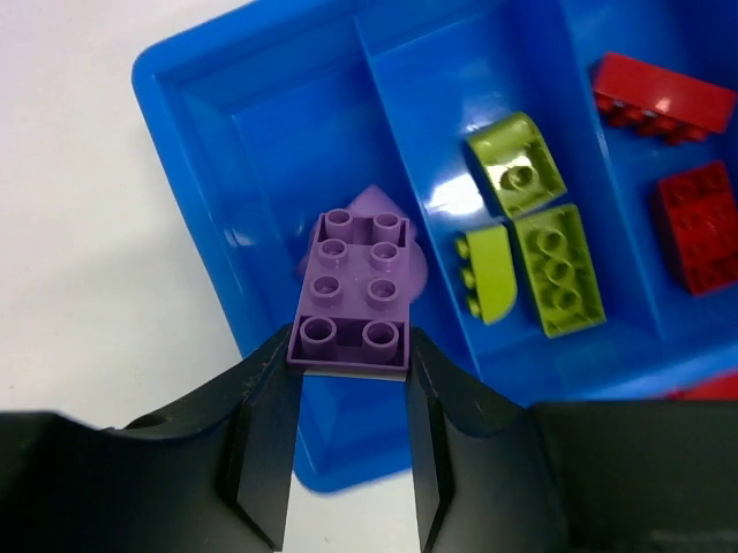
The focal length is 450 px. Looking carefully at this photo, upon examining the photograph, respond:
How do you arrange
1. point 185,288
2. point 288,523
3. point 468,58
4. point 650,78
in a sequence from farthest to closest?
point 288,523
point 185,288
point 468,58
point 650,78

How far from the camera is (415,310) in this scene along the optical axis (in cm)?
26.0

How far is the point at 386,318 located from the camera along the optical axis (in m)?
0.128

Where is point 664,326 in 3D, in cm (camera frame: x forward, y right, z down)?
(21.2, 13.8, 2.3)

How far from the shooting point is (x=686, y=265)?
23.1 centimetres

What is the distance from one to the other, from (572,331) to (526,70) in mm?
139

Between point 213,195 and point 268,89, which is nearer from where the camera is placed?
point 213,195

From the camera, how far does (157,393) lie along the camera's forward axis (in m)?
0.283

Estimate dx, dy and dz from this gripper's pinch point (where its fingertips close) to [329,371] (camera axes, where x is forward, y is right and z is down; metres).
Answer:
(-0.029, -0.005, 0.007)

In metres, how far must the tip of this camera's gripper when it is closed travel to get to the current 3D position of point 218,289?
0.070

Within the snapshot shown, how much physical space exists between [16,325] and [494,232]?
0.967 ft

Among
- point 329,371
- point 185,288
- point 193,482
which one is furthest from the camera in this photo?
point 185,288

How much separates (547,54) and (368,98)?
91 mm

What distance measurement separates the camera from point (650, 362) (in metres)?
0.185

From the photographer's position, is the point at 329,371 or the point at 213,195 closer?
the point at 329,371

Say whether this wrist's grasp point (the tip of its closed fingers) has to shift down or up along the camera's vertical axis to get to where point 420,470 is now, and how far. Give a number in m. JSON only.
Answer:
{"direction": "down", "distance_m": 0.021}

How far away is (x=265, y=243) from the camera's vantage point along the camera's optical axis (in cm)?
23.0

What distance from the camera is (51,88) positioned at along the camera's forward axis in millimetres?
258

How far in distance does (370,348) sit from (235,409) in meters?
0.046

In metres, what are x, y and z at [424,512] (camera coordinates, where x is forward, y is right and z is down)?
(0.086, 0.010, 0.045)

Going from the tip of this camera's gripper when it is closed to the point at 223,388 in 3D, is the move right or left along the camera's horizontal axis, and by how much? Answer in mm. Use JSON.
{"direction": "left", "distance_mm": 23}

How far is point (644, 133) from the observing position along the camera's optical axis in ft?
0.750

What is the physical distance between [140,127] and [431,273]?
18.7 cm

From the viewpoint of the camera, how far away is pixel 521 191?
0.755 feet

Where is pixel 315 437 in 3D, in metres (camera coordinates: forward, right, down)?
(0.206, -0.027, 0.073)

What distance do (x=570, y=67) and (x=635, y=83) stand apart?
0.129 ft

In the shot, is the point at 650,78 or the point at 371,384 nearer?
the point at 650,78
